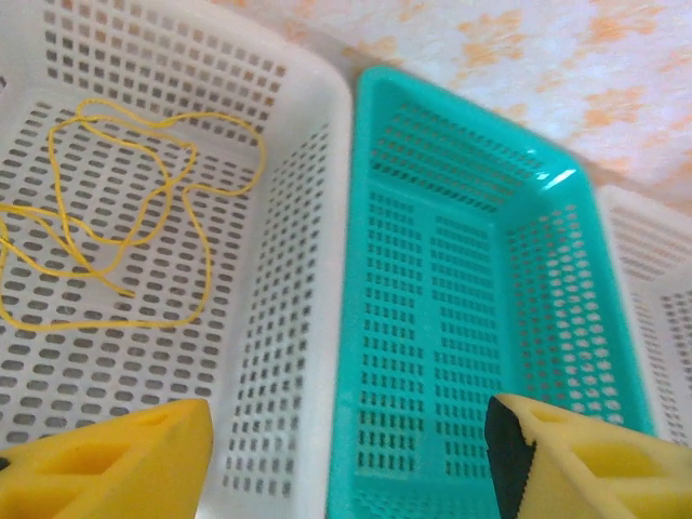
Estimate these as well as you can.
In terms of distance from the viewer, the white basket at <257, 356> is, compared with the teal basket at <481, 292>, closer.
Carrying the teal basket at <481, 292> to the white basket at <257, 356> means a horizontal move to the left in the frame.
